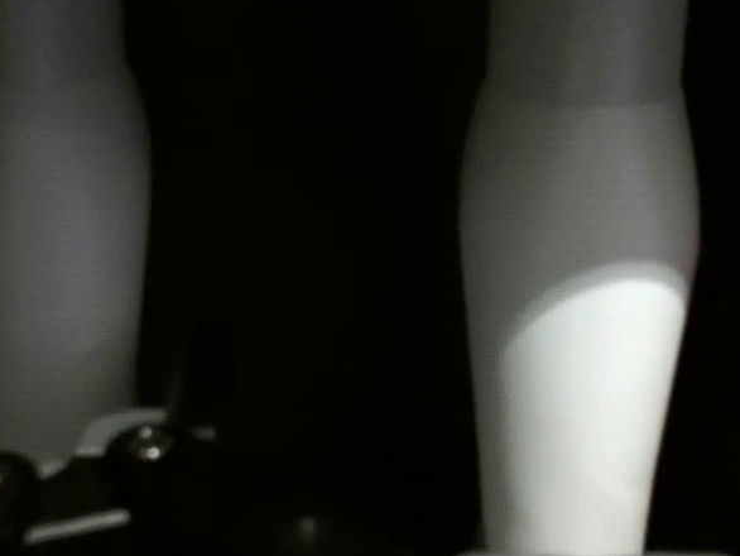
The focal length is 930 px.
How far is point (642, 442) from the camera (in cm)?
14.3
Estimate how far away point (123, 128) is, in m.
0.16
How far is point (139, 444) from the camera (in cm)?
11.4
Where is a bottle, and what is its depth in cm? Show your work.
Location: (580, 214)
Endpoints: (462, 243), (698, 237)
Size in the image = √((698 − 462)² + (243 − 237)²) = 236 px
True size ≈ 3.6 cm
Depth = focal length × true size ÷ size in the image = 930 × 3.6 ÷ 236 = 14.2 cm
